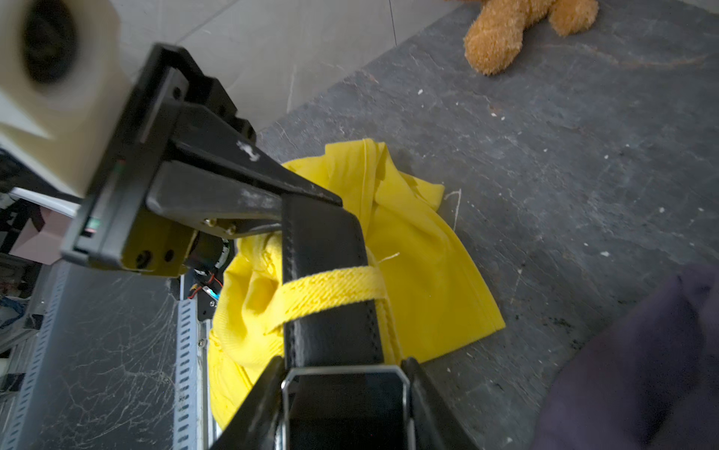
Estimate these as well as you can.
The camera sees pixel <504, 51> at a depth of 344 millimetres.
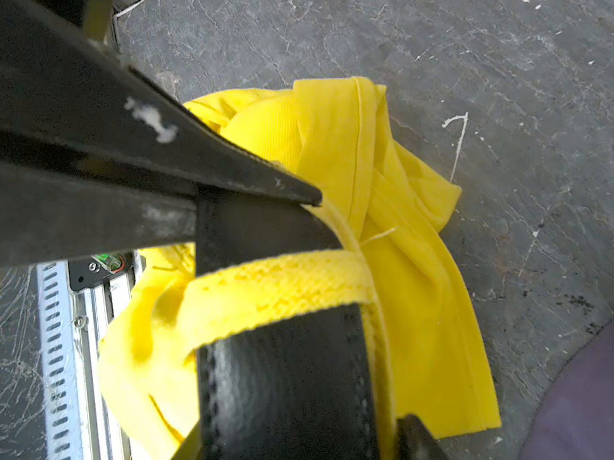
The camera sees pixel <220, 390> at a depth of 77 millimetres.
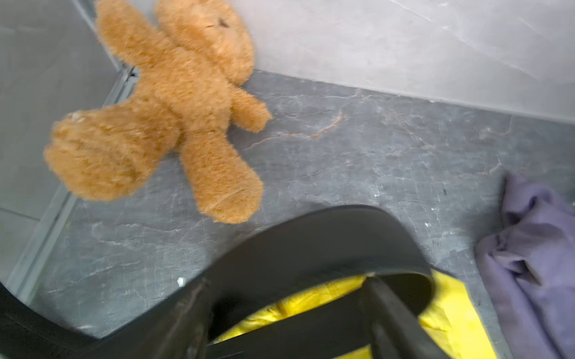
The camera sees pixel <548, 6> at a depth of 292 millimetres.
